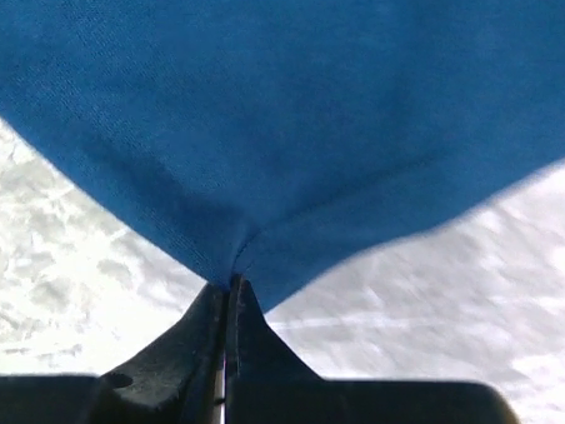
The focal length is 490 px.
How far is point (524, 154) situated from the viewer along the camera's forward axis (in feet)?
0.479

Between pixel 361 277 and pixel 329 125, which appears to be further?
pixel 361 277

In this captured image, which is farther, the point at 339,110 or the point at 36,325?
the point at 36,325

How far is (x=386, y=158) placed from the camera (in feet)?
0.467

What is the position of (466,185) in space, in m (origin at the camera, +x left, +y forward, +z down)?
(-0.055, 0.151, -0.008)

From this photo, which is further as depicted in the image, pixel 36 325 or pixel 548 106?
pixel 36 325

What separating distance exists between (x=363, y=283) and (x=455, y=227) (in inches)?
1.50

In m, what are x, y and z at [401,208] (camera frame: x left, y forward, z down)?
(-0.036, 0.153, -0.001)

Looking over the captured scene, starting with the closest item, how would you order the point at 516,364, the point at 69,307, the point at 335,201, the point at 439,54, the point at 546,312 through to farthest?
the point at 439,54
the point at 335,201
the point at 69,307
the point at 546,312
the point at 516,364

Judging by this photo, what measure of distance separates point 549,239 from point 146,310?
0.481 feet

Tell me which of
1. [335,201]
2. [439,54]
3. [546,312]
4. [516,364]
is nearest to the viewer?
[439,54]

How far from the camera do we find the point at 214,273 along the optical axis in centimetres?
14.6

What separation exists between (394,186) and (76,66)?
9.2cm

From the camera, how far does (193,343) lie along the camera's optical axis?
0.092m

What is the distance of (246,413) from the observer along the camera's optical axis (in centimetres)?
3.2

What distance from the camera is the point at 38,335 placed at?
0.622 ft

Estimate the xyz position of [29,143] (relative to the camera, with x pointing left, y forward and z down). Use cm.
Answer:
(7.0, 13.0, -1.9)

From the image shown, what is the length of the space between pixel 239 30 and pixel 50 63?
46mm

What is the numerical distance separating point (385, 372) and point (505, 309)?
60 millimetres

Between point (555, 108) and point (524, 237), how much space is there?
0.051 meters

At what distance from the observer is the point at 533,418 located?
0.269 meters

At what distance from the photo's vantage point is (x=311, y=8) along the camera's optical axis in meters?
0.115

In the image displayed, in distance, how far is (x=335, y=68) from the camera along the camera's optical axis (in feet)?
0.412
